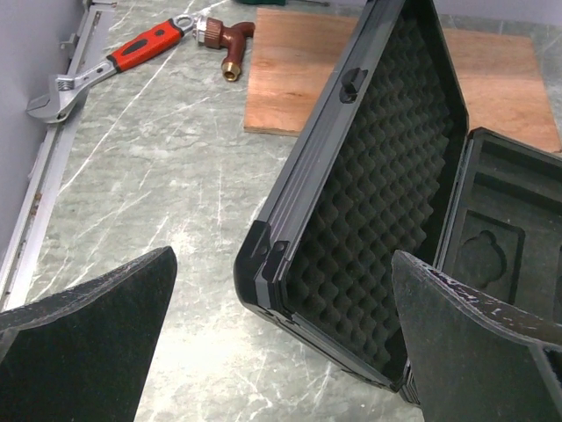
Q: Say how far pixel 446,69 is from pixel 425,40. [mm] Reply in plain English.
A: It's about 45 millimeters.
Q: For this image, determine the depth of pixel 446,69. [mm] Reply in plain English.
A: Its depth is about 406 millimeters.
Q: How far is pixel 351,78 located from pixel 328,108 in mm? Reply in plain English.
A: It's about 26 millimeters.
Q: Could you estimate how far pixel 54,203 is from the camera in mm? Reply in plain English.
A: I'd estimate 448 millimeters.
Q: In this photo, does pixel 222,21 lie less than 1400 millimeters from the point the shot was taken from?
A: Yes.
